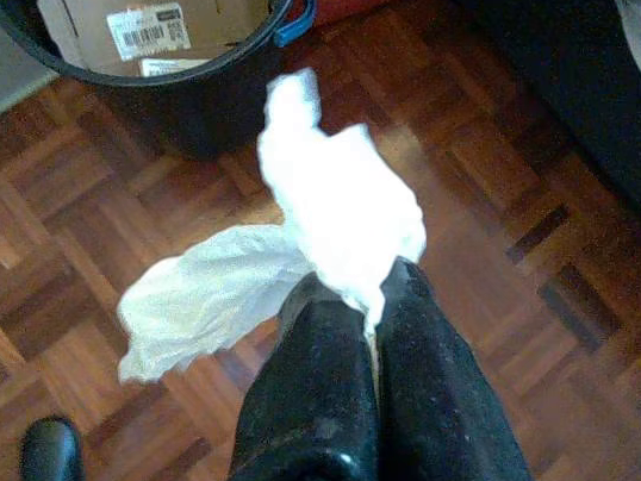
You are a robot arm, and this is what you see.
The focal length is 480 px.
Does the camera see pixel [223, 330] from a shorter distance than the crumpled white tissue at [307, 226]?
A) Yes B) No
B
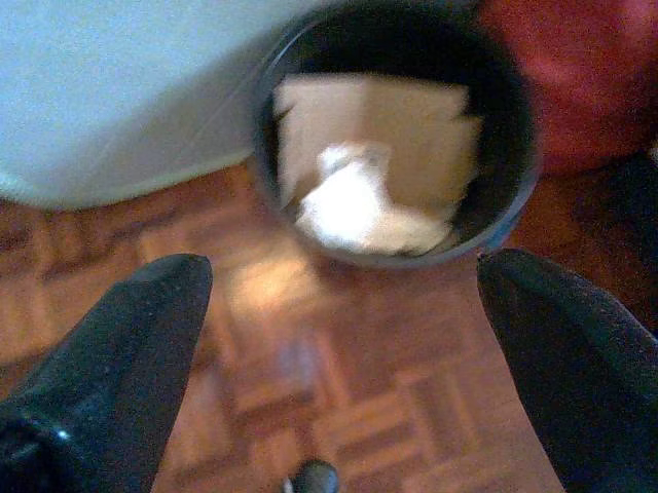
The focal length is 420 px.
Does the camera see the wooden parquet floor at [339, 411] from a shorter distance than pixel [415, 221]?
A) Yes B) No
B
